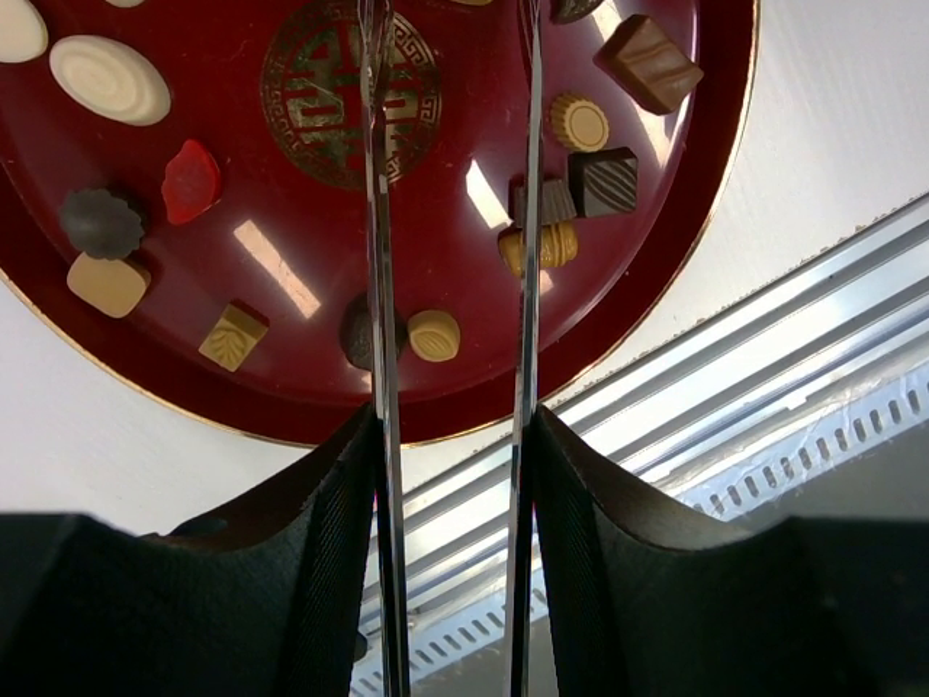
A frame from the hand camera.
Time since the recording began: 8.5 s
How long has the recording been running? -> The recording has been running for 8.5 seconds.
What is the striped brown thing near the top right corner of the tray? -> A block-shaped piece that looks like chocolate
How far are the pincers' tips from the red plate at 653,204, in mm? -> around 156 mm
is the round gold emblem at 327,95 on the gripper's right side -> no
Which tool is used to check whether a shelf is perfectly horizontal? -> A spirit level
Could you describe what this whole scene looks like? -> A two-fingered gripper with long, thin metal fingers reaches over a round, dark red tray holding scattered pieces that look like chocolates in brown, tan, cream and red. The tray has a gold emblem and sits on a white surface, with silver metal rails running diagonally at the lower right.
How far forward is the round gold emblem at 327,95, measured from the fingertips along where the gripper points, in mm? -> around 137 mm
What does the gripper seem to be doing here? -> It seems to be getting ready to pick up one of the small candy-like pieces from the tray.
